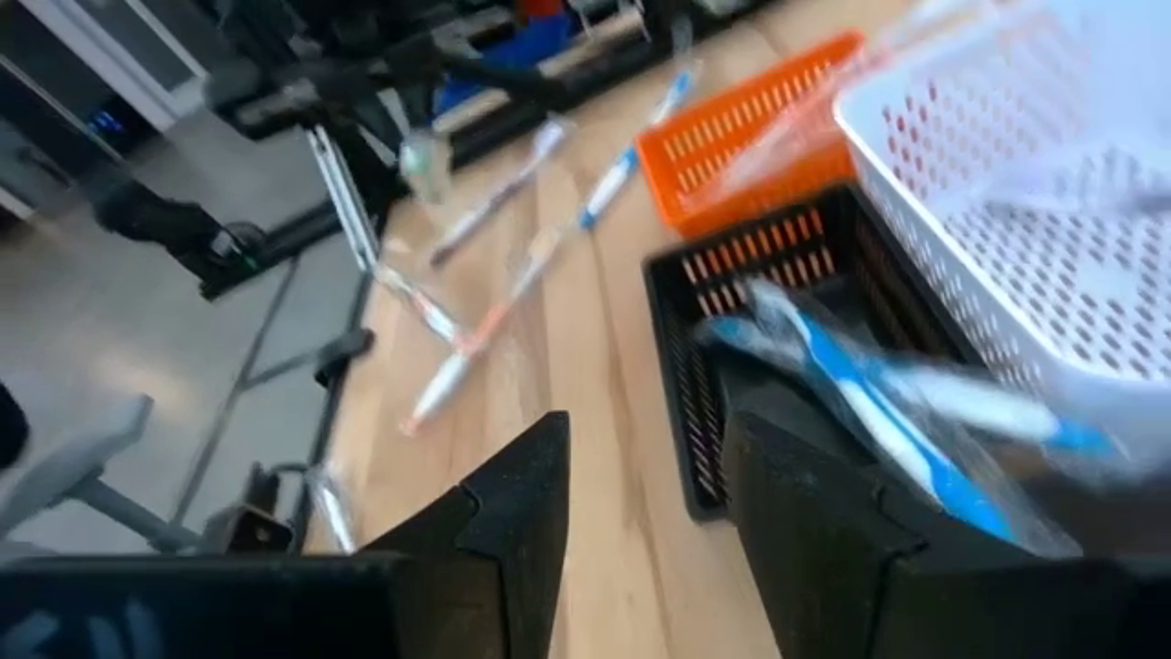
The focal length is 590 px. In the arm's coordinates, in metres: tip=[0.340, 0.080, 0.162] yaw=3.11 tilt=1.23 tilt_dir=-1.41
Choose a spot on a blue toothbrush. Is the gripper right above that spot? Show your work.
Blue toothbrush: at (860, 396)
Going straight down, the gripper lands: below the picture
Offset right in the picture ≈ 0.043 m
Offset up in the picture ≈ 0.071 m
Picture right, in the arm's axes = (cos(yaw), sin(yaw)) = (cos(3.11), sin(3.11)) = (-1.000, 0.032)
Picture up, in the arm's axes = (-sin(yaw), cos(yaw)) = (-0.032, -1.000)
Move = offset right * picture right + offset up * picture up = 0.043 * (-1.000, 0.032) + 0.071 * (-0.032, -1.000) = (-0.045, -0.070) m
Goal = tip + move = (0.340, 0.080) + (-0.045, -0.070) = (0.295, 0.010) m
Length of the move = sqrt((-0.045)^2 + (-0.070)^2) = 0.083 m
Lined up (within 0.02 m)? 0.083 >= 0.02, so no
